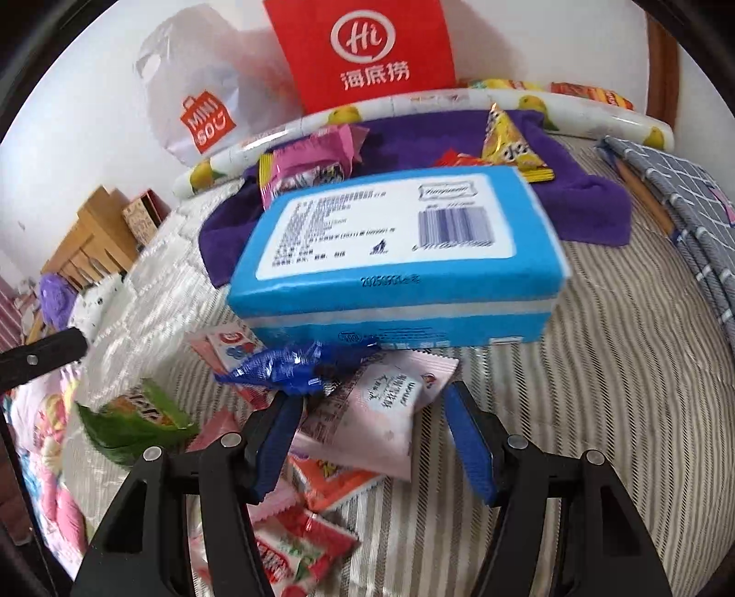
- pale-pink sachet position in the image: (368, 413)
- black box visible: false
